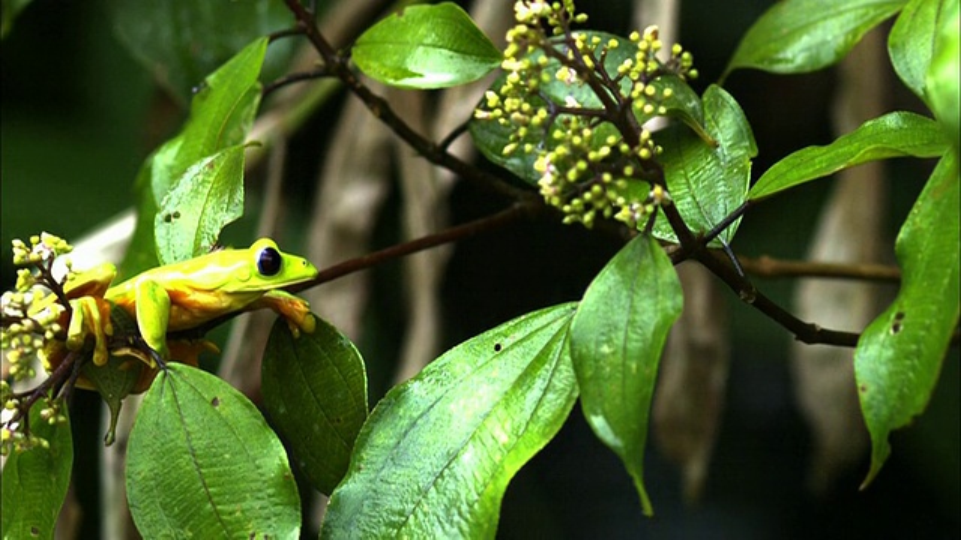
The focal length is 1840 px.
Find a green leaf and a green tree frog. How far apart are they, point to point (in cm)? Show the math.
Green leaf: pixel (912, 315), depth: about 33.8 cm
Green tree frog: pixel (186, 299), depth: about 39.9 cm
Difference in the image plane: about 14.3 cm
Depth difference = 39.9 - 33.8 = 6.1 cm
Straight-line distance = sqrt(difference in the image plane^2 + depth difference^2) = sqrt(14.3^2 + 6.1^2) = 15.5 cm
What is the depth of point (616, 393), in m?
0.339
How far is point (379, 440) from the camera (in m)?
0.384
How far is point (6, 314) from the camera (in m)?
0.367
